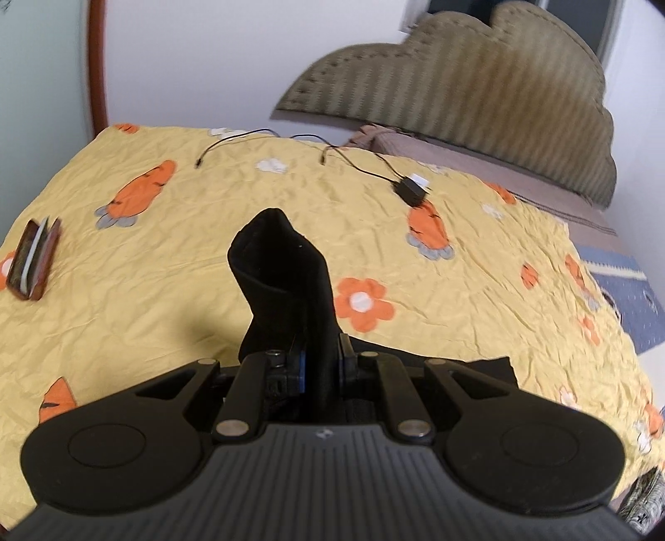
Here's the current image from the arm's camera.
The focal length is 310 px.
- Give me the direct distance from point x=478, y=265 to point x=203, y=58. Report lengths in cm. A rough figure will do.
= 111
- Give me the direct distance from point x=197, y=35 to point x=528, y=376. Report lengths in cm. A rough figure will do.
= 134
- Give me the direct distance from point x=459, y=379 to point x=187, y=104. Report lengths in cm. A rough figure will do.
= 127
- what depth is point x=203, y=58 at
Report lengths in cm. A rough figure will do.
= 89
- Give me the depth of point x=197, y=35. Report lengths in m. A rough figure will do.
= 0.82
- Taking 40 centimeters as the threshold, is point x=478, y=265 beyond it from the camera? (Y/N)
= Y
